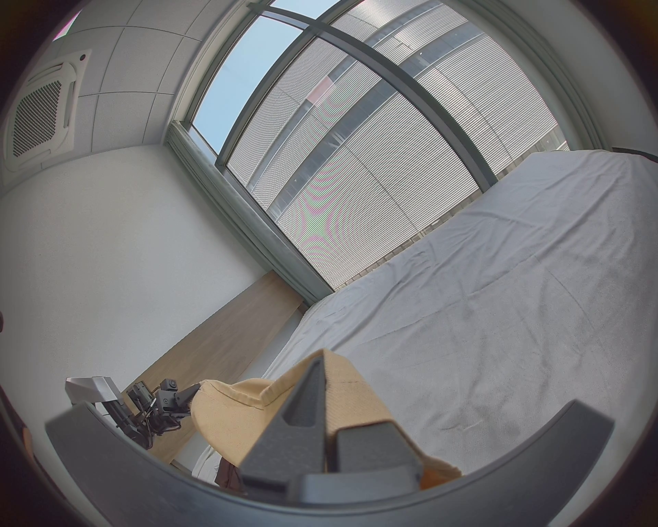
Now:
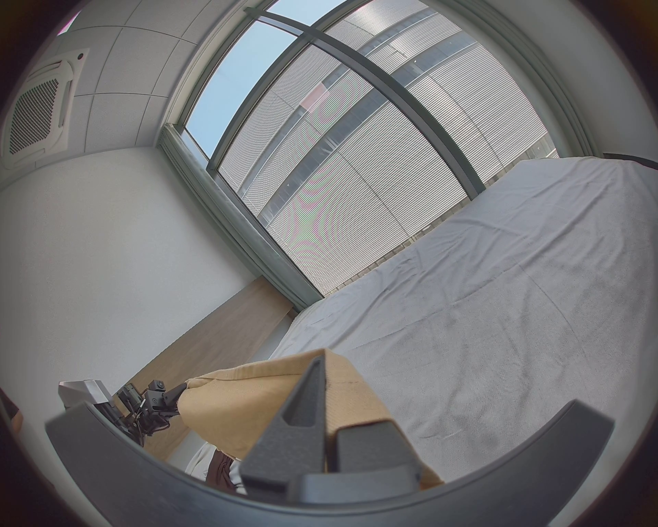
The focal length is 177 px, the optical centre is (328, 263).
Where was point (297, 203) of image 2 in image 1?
[307, 196]
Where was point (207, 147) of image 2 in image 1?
[215, 142]
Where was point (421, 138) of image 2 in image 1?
[432, 130]
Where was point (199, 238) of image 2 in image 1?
[209, 234]
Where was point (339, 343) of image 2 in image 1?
[352, 336]
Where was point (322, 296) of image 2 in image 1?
[333, 290]
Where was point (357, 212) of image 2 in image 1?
[368, 205]
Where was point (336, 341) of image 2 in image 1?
[349, 334]
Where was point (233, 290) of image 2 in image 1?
[244, 285]
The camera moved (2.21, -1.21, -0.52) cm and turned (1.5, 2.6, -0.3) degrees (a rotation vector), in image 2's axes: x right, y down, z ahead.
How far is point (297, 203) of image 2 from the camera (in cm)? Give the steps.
In image 1: (307, 196)
Lens distortion: small
Without the rotation = (307, 196) rotated by (-1.5, -2.6, 0.3) degrees = (299, 201)
Parallax in x = 299 − 297 = 2 px, too small to triangulate
Depth by eye ≈ 132.8 cm
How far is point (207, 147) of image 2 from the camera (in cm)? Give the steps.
In image 1: (215, 142)
Lens distortion: too large to triangulate
Depth by eye ≈ 141.8 cm
